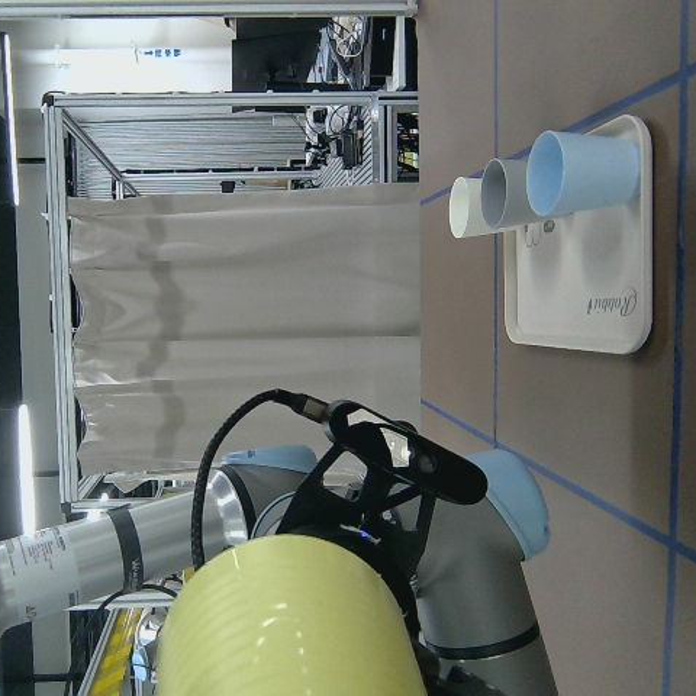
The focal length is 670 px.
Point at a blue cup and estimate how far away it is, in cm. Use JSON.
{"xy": [577, 173], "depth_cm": 58.2}
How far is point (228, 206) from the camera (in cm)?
191.6
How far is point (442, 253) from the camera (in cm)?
119.9
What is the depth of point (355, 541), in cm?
34.0
